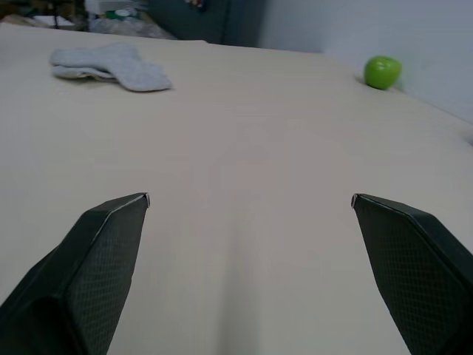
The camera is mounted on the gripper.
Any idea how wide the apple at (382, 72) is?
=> roughly 7.7 cm
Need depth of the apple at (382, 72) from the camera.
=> roughly 62.7 cm
